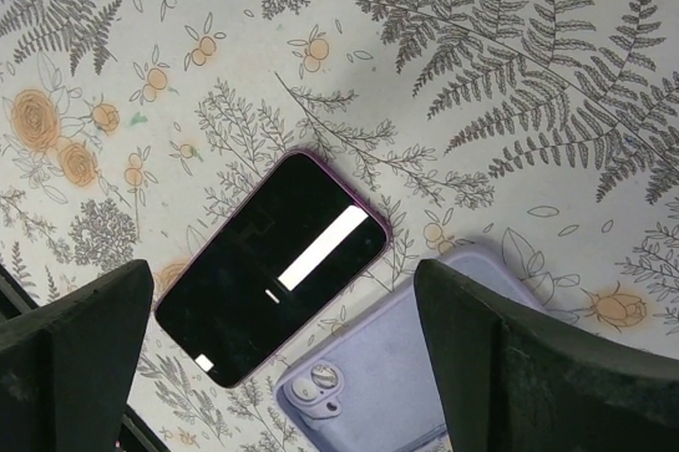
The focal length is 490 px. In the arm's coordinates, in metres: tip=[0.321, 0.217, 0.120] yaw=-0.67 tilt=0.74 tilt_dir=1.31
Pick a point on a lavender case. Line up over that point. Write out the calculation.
Lavender case: pixel (361, 395)
Spot straight below the gripper: (353, 209)
Gap right in the image ≈ 0.005 m
Gap up in the image ≈ -0.107 m
Image right, in the arm's axes = (cos(yaw), sin(yaw)) = (cos(-0.67), sin(-0.67)) = (0.784, -0.621)
Image up, in the arm's axes = (-sin(yaw), cos(yaw)) = (0.621, 0.784)
Move = gap right × image right + gap up × image up = 0.005 × (0.784, -0.621) + (-0.107) × (0.621, 0.784) = (-0.063, -0.087) m
New position = tip + move = (0.321, 0.217) + (-0.063, -0.087) = (0.258, 0.130) m
Length of the move = √((-0.063)² + (-0.087)²) = 0.107 m
Lined up before moving (within 0.02 m)? 0.107 ≥ 0.02, so no
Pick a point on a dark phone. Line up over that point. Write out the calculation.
Dark phone: pixel (300, 237)
Spot straight below the gripper: (353, 209)
Gap right in the image ≈ -0.028 m
Gap up in the image ≈ -0.016 m
Image right, in the arm's axes = (cos(yaw), sin(yaw)) = (cos(-0.67), sin(-0.67)) = (0.784, -0.621)
Image up, in the arm's axes = (-sin(yaw), cos(yaw)) = (0.621, 0.784)
Move = gap right × image right + gap up × image up = -0.028 × (0.784, -0.621) + (-0.016) × (0.621, 0.784) = (-0.032, 0.005) m
New position = tip + move = (0.321, 0.217) + (-0.032, 0.005) = (0.289, 0.222) m
Length of the move = √((-0.032)² + 0.005²) = 0.032 m
Lined up before moving (within 0.02 m)? 0.032 ≥ 0.02, so no
